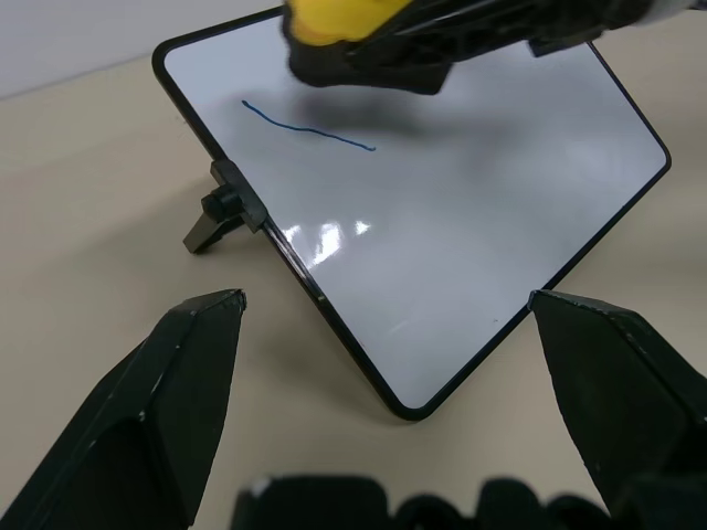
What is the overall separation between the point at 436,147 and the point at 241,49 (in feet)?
0.34

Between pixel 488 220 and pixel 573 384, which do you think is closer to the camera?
pixel 573 384

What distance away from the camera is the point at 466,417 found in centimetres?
18.3

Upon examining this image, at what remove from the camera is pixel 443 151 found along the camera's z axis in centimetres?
22.0

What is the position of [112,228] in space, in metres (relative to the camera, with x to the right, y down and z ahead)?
(-0.151, -0.025, 0.271)

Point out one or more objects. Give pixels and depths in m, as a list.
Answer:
- side knob [220, 210]: 0.168 m

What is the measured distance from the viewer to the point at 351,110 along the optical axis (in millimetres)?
208

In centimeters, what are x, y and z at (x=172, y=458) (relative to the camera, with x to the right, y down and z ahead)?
(-2.7, 2.8, 6.4)

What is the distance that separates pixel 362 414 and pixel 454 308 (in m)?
0.06

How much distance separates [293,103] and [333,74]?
0.166ft

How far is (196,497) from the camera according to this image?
72mm

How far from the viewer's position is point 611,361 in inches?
2.89

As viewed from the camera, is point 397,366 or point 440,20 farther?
point 397,366

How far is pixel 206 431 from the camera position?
3.01 inches

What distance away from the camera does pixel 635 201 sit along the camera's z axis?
26.5 cm

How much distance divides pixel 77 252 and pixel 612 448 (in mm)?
280

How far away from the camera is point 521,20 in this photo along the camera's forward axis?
0.473 feet

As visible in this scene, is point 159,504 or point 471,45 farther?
point 471,45
